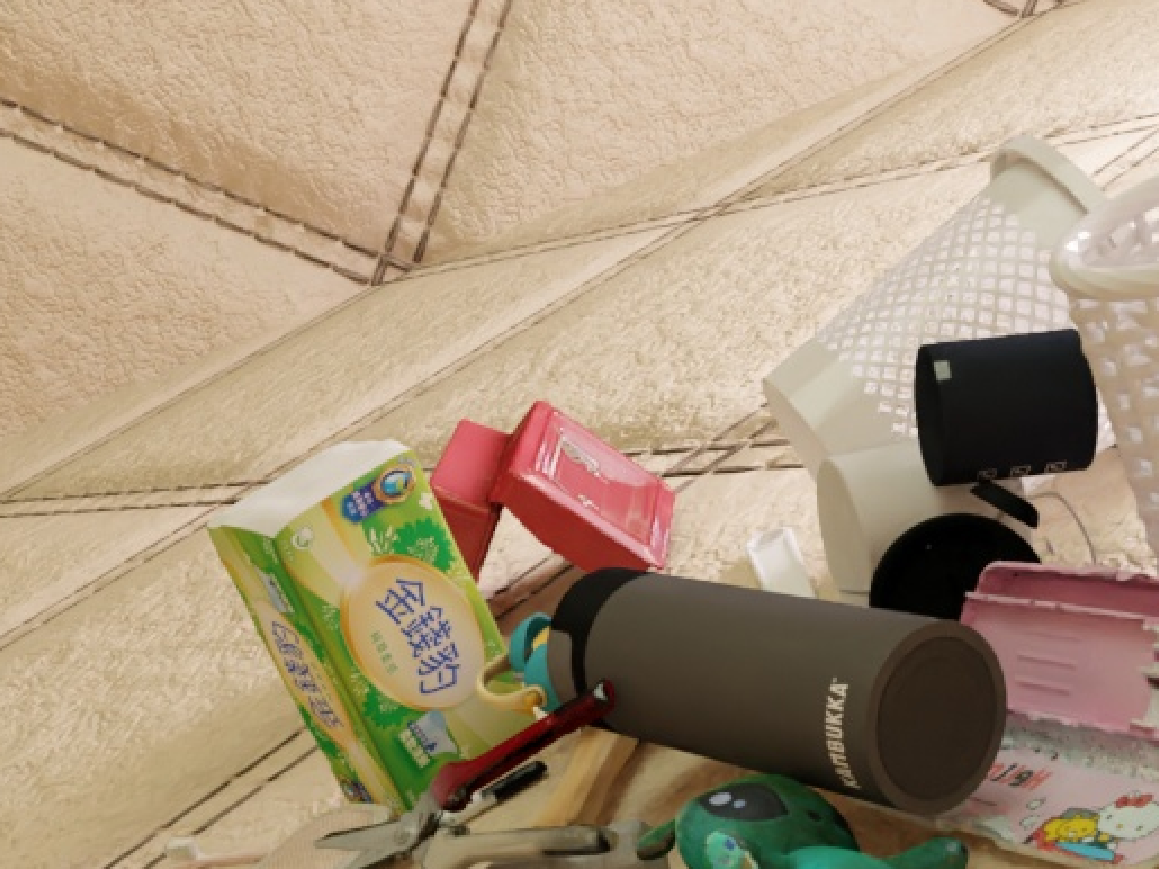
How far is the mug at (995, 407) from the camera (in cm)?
104.5
